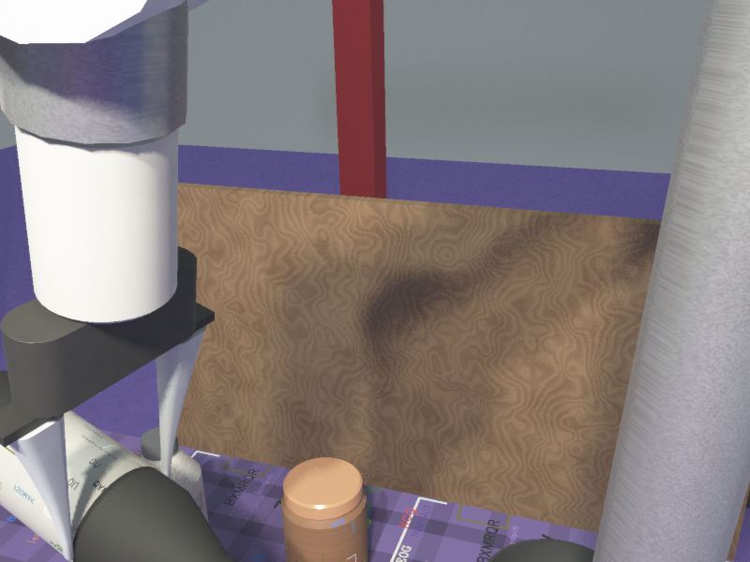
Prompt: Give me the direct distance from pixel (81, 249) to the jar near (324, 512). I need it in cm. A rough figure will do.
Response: 38

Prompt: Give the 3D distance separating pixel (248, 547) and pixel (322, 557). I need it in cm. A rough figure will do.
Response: 11

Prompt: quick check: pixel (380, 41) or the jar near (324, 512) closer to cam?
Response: jar near (324, 512)

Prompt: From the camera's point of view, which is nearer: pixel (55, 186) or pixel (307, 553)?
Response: pixel (55, 186)

